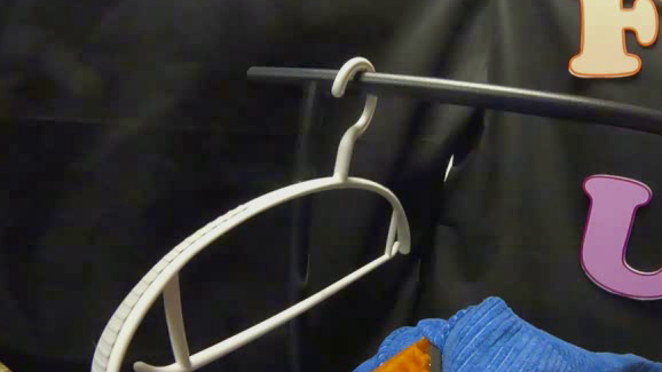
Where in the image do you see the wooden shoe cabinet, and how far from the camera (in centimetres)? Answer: I don't see a wooden shoe cabinet.
Quick check: how far is point (156, 222) from point (522, 371)? Answer: From point (156, 222) to point (522, 371) it is 41.9 centimeters.
What distance is the black rail located at (588, 108) from the camera at? Answer: The z-distance from the camera to the black rail located at (588, 108) is 17.2 centimeters.
What depth would a depth sensor at the camera report for point (269, 112)? Answer: Judging by eye, point (269, 112) is 49.3 centimeters from the camera.
